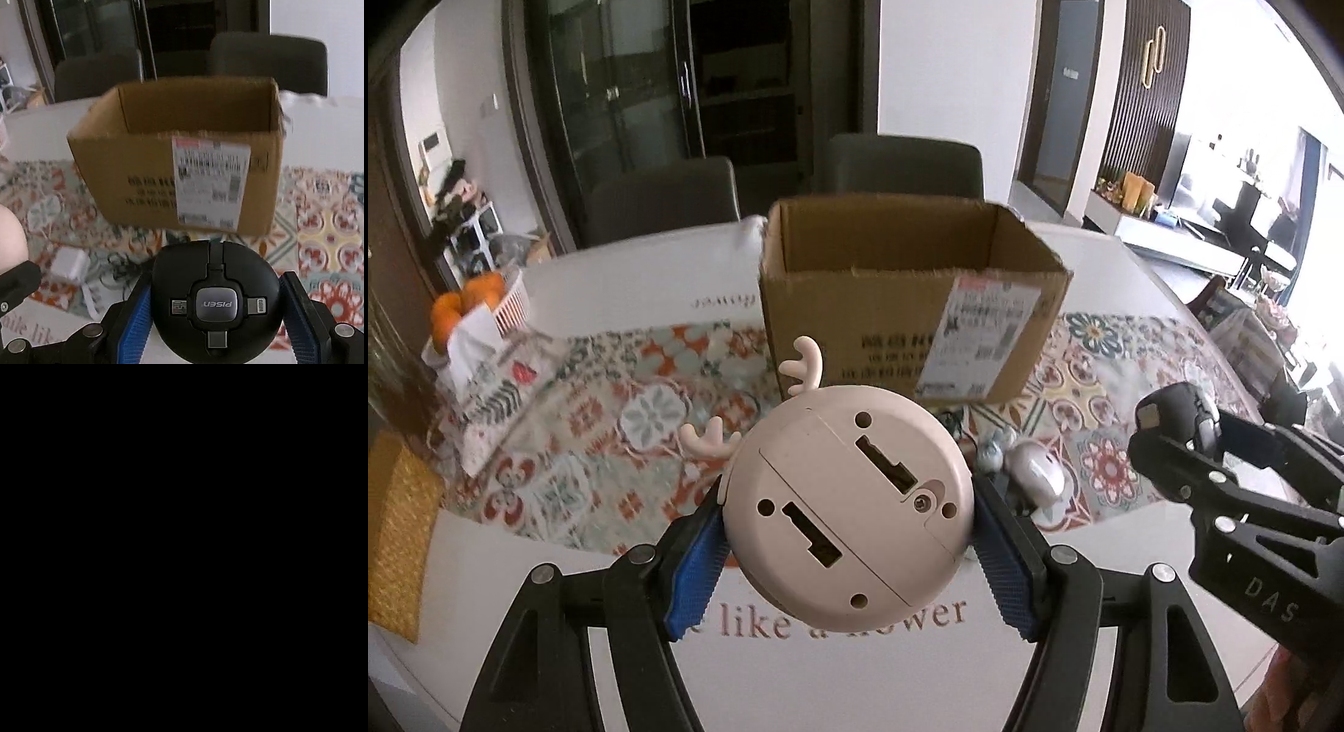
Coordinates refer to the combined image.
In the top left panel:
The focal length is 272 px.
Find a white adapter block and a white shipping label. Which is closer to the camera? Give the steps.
White adapter block: pixel (69, 264), depth ≈ 30.2 cm
White shipping label: pixel (179, 165), depth ≈ 26.3 cm
Comparison: 26.3 < 30.2
Closer to the camera: white shipping label
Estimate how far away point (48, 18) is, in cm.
122.8
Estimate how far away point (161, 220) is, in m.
0.335
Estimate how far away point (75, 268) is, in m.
0.301
